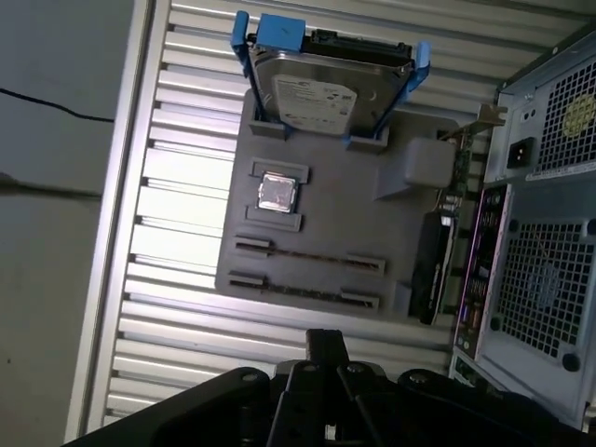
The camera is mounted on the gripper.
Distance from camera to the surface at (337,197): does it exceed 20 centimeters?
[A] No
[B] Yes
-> B
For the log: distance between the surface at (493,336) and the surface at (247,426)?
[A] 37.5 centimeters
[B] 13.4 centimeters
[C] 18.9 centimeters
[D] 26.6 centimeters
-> D
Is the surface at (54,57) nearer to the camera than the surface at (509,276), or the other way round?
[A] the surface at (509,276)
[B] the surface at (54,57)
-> A
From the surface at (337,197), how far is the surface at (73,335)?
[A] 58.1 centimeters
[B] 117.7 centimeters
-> B
